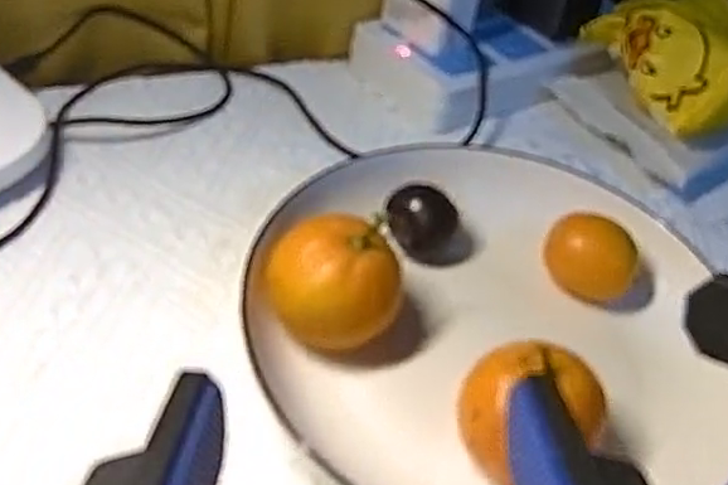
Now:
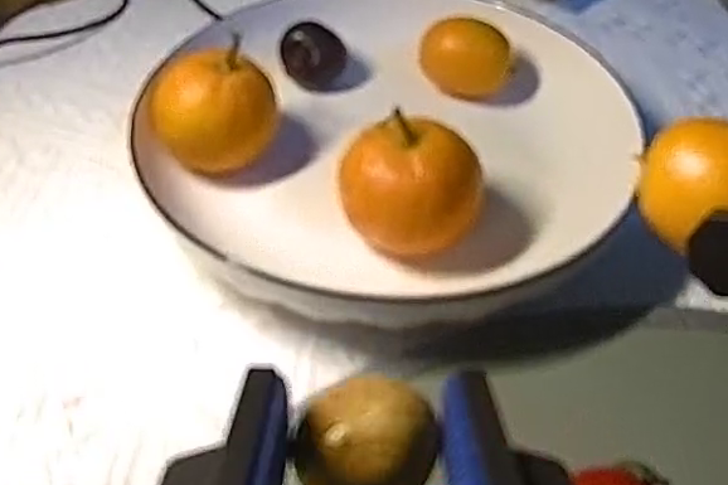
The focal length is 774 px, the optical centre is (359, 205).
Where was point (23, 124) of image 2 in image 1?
[106, 226]
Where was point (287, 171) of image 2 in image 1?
[395, 360]
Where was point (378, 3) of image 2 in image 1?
[506, 174]
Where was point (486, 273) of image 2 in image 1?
out of view
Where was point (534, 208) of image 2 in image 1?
[636, 442]
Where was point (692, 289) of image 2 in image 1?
out of view
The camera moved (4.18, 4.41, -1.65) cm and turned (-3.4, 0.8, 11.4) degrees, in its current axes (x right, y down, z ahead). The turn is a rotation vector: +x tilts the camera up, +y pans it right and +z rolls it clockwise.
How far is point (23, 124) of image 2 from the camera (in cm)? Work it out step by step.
In image 1: (106, 226)
Lens distortion: too large to triangulate
Depth by eye ≈ 30.1 cm
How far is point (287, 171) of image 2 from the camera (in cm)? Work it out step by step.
In image 1: (395, 360)
Lens distortion: small
Corrected for the turn = (395, 360) rotated by (3.4, -0.8, -11.4) degrees = (409, 304)
Shift in y = 304 − 171 = 133 px
Pixels from centre = 304 − 205 = 99 px
Depth = (focal length × move down − pixels from centre × move ahead) / shift = (774 × 4.41 − 99 × (-1.65)) / 133 = (3413.34 − (-163.35)) / 133 = 3576.69 / 133 = 26.9 cm
